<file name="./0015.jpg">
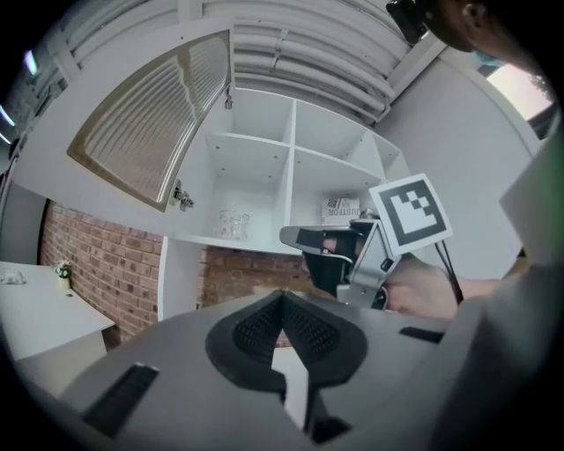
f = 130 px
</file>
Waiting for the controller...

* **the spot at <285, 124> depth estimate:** 23.1 in.
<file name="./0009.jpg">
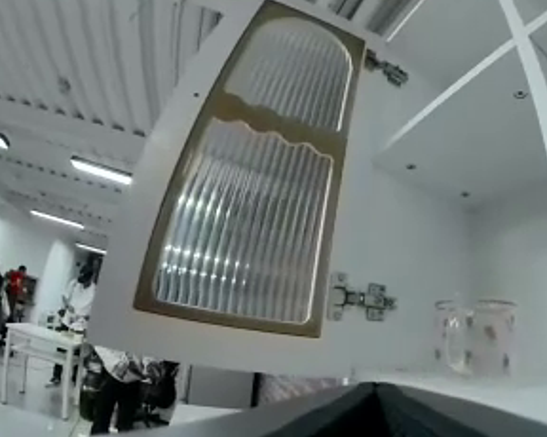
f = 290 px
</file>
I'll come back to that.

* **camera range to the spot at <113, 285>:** 12.2 in.
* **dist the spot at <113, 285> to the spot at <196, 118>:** 9.0 in.
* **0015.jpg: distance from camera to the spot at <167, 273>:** 10.0 in.
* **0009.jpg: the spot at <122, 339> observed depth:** 11.6 in.
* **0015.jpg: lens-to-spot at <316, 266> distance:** 7.3 in.
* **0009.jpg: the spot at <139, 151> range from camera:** 126.9 in.
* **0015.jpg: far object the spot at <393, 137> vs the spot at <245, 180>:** The spot at <393, 137>.
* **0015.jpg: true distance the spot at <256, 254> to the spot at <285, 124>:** 26.3 in.
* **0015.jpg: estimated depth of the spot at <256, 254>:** 23.4 in.
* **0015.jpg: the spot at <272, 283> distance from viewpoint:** 23.1 in.
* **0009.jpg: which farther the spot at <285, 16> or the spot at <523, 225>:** The spot at <285, 16>.
